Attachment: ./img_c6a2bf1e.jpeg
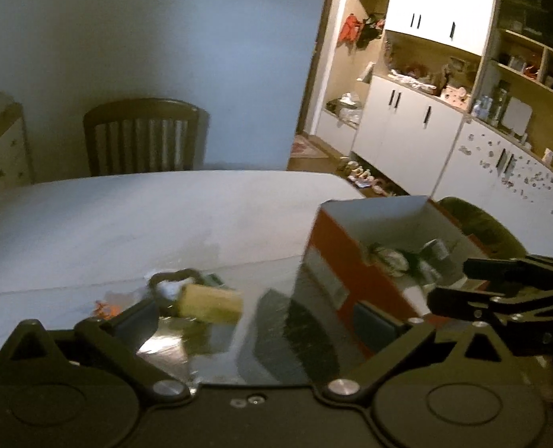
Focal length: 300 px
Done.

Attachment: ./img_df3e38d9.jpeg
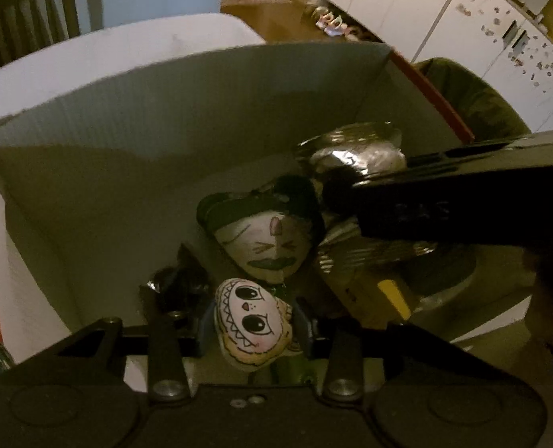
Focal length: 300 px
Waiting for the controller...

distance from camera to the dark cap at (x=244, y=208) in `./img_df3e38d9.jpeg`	6.7 in
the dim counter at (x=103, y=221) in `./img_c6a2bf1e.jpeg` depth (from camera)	16.8 in
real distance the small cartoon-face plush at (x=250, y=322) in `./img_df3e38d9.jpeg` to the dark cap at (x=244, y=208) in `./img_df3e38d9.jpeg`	2.8 in
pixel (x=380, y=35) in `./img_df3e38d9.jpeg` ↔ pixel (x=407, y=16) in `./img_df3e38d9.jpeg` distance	10.4 in
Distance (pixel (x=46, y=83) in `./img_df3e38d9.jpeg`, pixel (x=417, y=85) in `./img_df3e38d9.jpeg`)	14.2 in
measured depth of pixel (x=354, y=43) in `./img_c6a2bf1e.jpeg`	102.2 in
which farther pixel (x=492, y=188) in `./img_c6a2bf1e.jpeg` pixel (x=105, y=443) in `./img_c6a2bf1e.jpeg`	pixel (x=492, y=188) in `./img_c6a2bf1e.jpeg`
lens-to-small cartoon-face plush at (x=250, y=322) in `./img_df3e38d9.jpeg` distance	4.8 in
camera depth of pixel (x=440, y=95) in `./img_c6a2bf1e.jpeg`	75.8 in
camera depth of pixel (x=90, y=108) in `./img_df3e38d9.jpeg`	4.5 in
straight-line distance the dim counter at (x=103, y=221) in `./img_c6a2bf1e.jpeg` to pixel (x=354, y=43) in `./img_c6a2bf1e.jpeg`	120.8 in
